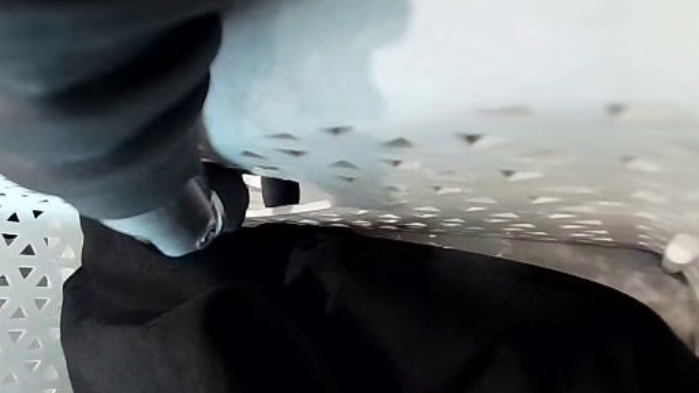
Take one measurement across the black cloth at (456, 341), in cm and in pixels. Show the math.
Real size ≈ 23.4 cm
Edge pixels: (63, 341), (679, 341)
Size in pixels = 679 - 63 = 616 px
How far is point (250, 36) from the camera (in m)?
0.070
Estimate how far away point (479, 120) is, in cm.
6.9
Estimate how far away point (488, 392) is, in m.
0.142
